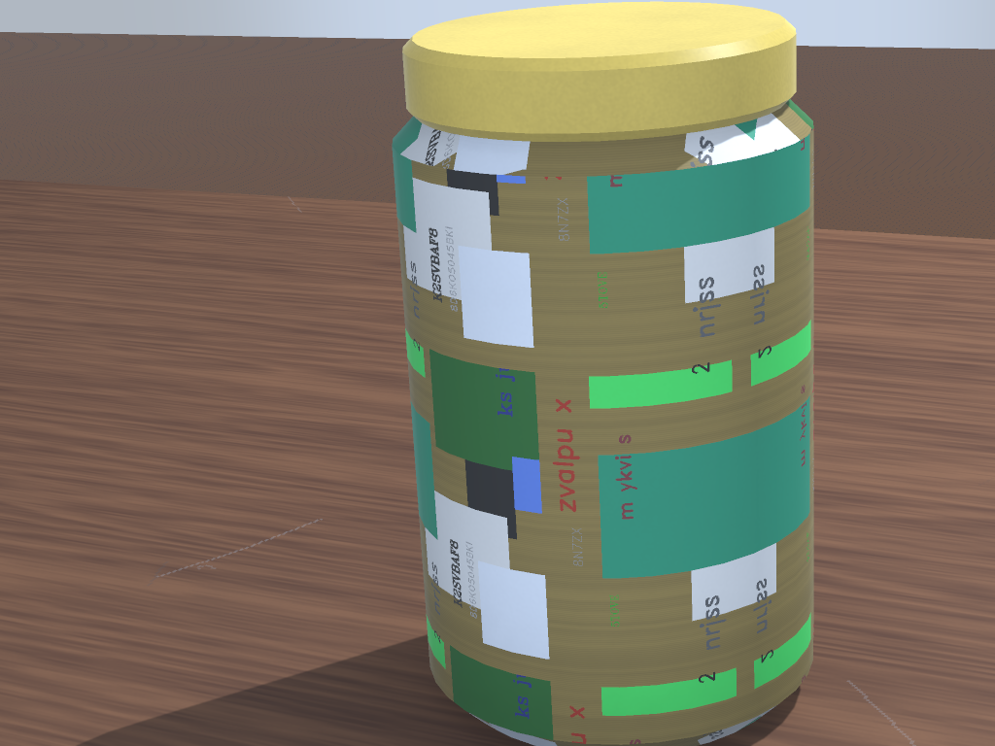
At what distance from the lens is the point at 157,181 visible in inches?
155.27

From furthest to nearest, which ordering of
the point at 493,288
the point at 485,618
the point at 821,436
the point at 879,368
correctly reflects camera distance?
the point at 879,368, the point at 821,436, the point at 485,618, the point at 493,288

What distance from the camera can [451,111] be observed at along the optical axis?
337 mm

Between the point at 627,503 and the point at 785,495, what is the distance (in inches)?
1.41

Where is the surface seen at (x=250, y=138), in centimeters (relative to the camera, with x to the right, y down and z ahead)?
(-58.0, -55.0, 434.1)

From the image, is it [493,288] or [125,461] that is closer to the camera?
[493,288]

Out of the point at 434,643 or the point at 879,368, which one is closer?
the point at 434,643

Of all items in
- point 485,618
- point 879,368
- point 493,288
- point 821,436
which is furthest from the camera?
point 879,368

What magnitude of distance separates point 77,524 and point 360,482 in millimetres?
78

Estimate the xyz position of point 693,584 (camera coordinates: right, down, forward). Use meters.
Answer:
(0.037, 0.040, 0.352)

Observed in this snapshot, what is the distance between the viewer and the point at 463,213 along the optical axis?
337 millimetres

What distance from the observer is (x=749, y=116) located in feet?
1.101

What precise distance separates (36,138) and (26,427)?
4075 mm

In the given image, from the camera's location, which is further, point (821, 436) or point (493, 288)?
point (821, 436)

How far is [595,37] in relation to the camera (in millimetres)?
345

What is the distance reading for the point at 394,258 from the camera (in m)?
0.743

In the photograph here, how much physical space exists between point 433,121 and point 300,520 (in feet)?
0.580

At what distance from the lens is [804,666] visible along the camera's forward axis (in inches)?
14.98

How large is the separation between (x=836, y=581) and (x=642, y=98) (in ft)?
0.526

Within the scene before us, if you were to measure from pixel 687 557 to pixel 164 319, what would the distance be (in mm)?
370

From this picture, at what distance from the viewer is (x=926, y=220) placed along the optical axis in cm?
327.6

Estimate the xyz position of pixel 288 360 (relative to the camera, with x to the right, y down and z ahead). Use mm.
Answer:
(-71, -4, 624)

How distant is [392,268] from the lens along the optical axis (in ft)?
2.393
